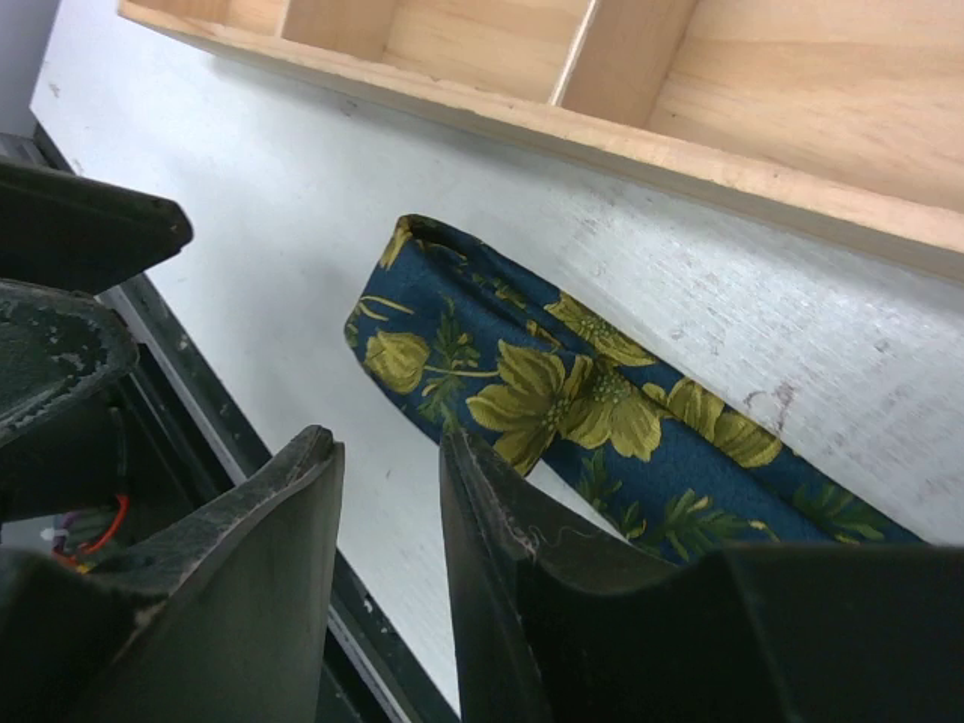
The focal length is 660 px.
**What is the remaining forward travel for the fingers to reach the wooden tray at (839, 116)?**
roughly 60 millimetres

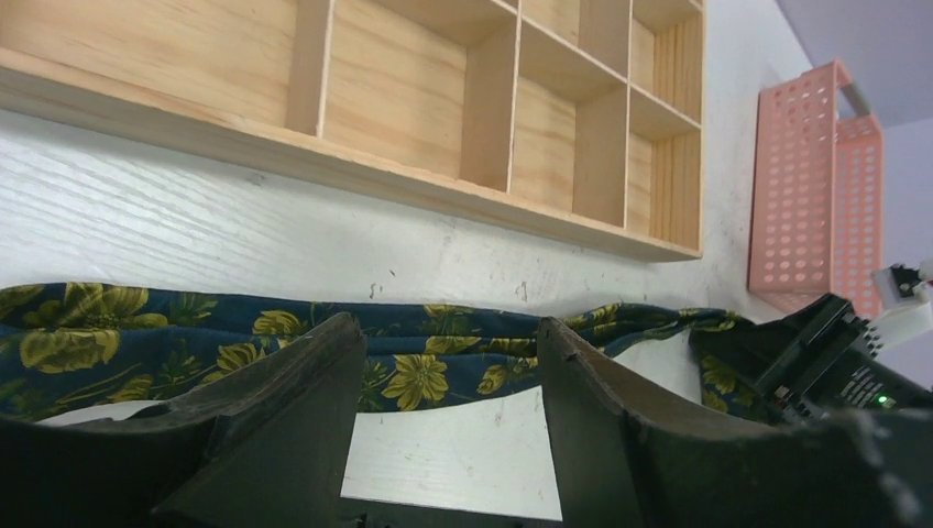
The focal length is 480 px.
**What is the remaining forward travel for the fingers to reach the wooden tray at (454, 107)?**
roughly 188 millimetres

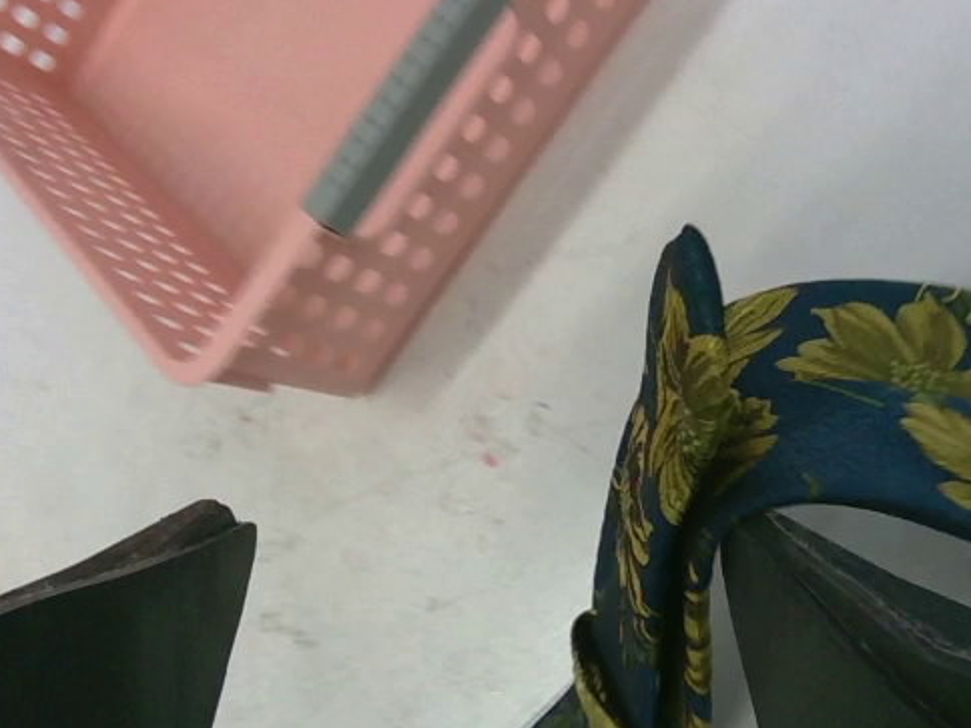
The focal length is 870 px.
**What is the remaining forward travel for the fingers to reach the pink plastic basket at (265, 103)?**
roughly 260 millimetres

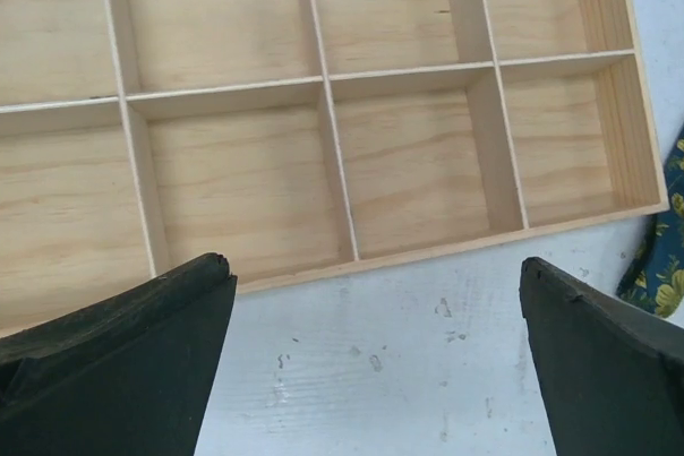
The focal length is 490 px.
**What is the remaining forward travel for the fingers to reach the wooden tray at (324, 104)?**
roughly 151 millimetres

